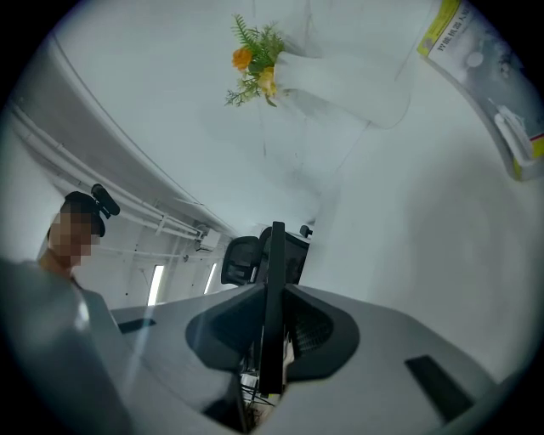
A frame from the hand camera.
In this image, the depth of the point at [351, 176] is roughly 32 cm.
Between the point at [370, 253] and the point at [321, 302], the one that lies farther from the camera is the point at [370, 253].
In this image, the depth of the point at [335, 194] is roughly 43 cm.
